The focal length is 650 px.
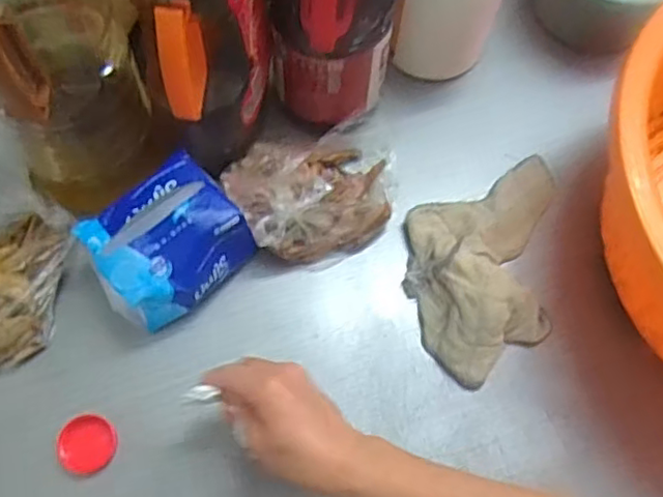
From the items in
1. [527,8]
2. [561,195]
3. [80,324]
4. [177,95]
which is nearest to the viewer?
[177,95]

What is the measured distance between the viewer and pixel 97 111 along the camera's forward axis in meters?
0.494

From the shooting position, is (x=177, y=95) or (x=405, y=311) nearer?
(x=177, y=95)

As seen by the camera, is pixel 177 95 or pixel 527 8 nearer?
pixel 177 95

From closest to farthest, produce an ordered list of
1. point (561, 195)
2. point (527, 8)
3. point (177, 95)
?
point (177, 95) < point (561, 195) < point (527, 8)

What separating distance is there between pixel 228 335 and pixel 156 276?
84 millimetres

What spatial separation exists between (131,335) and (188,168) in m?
0.149

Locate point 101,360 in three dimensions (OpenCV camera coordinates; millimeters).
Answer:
(-192, 93, 536)

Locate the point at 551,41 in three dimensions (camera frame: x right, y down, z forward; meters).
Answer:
(0.245, -0.230, 0.727)

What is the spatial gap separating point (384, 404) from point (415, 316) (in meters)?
0.082

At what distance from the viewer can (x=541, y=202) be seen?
0.612 m

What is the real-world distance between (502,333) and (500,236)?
9.6 cm

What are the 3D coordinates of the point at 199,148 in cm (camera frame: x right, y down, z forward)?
(-11.5, -8.7, 56.4)

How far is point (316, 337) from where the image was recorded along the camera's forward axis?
0.557 m

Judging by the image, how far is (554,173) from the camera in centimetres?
62.6

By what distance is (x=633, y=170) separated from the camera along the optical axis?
45.3 centimetres

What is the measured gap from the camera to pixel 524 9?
717 mm

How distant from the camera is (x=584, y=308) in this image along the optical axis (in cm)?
57.2

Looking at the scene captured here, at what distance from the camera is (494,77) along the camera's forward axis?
68.4 centimetres

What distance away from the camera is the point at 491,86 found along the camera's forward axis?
26.63 inches

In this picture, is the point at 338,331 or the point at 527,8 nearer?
the point at 338,331

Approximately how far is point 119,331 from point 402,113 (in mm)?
337

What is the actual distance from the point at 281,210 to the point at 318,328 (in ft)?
0.351
